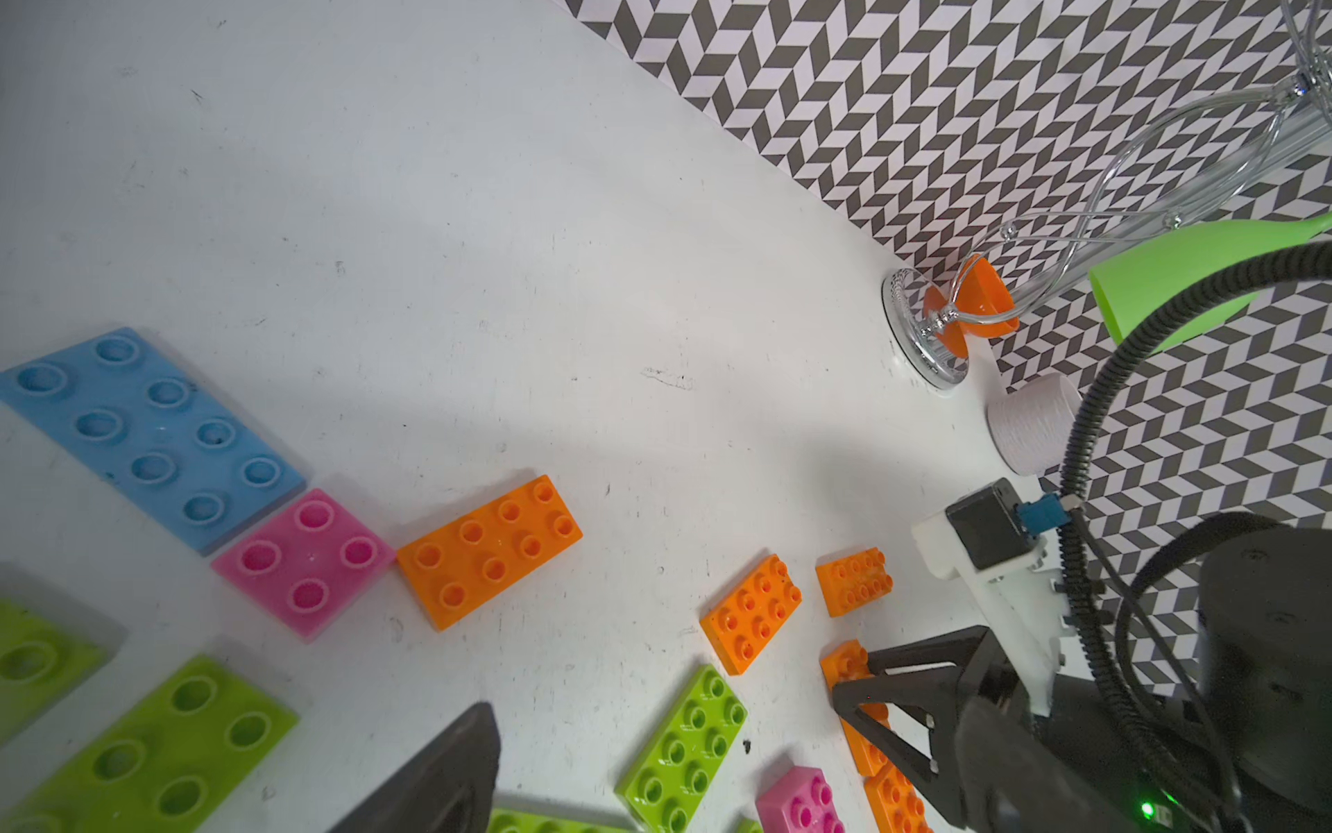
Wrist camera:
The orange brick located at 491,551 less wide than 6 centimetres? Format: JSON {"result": true}
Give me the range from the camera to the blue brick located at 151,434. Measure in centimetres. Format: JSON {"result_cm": 14.2}
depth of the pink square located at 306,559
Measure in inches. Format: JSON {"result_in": 5.7}
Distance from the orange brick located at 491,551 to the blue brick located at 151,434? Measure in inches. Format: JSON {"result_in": 4.1}
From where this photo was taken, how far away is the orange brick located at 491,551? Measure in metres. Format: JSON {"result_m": 0.186}
